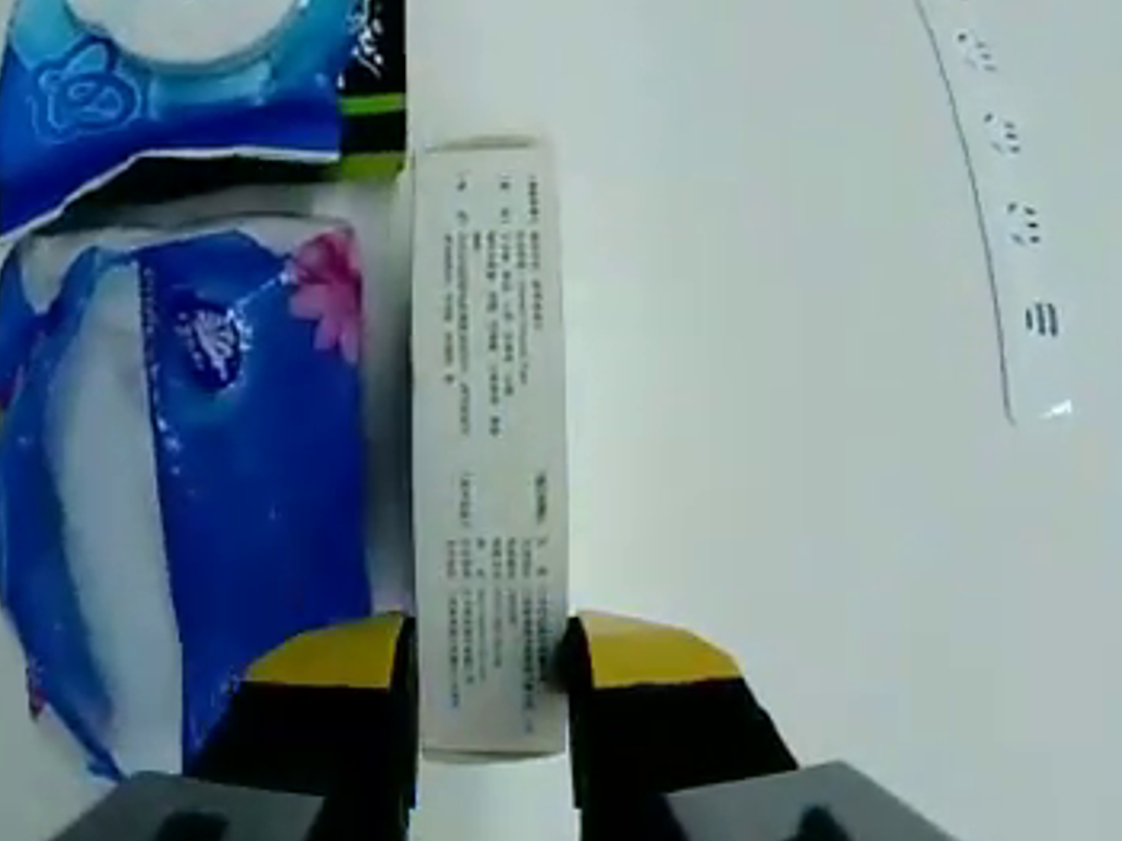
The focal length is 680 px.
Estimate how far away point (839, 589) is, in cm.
18.5
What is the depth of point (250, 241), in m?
0.130
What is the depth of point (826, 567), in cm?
18.6
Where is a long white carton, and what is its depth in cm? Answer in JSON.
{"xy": [490, 417], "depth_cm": 11.5}
